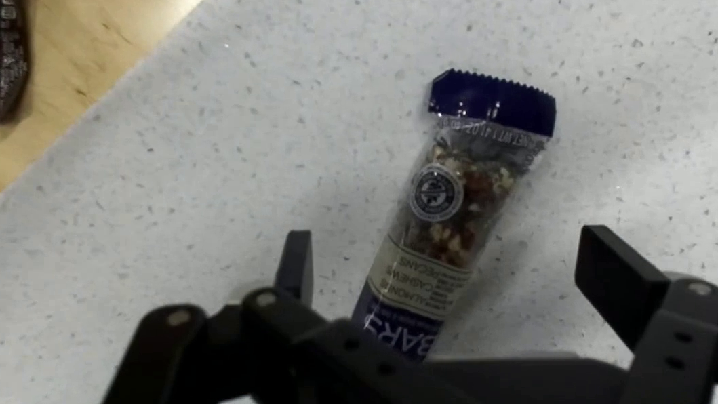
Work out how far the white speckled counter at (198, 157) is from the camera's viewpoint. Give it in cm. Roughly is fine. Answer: Around 19 centimeters.
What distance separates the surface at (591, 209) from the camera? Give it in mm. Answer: Around 201 millimeters.
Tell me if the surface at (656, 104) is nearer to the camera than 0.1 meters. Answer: No.
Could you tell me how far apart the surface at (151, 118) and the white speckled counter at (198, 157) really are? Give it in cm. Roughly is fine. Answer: Around 2 centimeters.
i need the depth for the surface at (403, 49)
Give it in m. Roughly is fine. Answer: Around 0.18 meters.
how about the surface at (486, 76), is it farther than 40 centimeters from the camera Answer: No.
